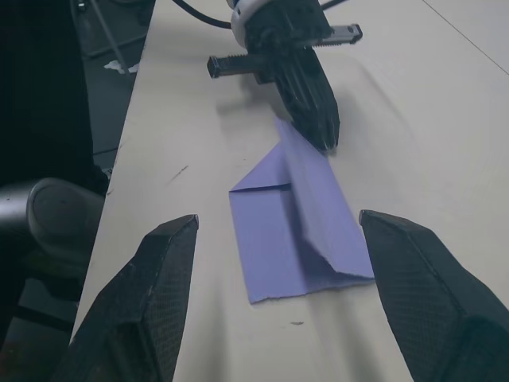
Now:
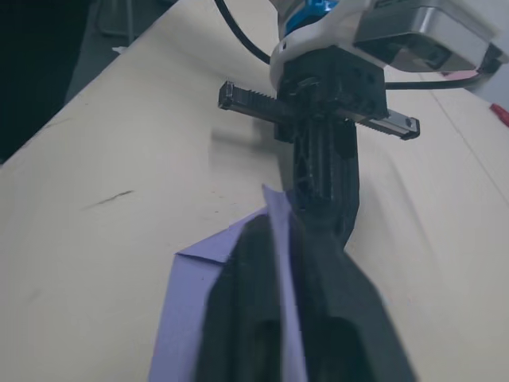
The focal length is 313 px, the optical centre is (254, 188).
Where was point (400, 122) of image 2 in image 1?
[344, 32]
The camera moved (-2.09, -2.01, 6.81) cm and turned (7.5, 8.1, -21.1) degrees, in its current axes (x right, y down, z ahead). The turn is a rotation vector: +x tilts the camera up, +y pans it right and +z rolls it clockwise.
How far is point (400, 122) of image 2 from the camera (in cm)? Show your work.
In image 1: (344, 32)
Lens distortion: small
With the camera's turn undone = (344, 32) rotated by (-7.5, -8.1, 21.1) degrees = (334, 115)
Parallax in x = 334 - 400 = -66 px
Pixels from centre = 334 - 254 = 80 px
Depth = (focal length * move right - pixels from centre * move ahead) / parallax = (313 * (-2.09) - 80 * 6.81) / (-66) = (-654.17 - 544.8) / (-66) = -1198.97 / (-66) = 18.2 cm
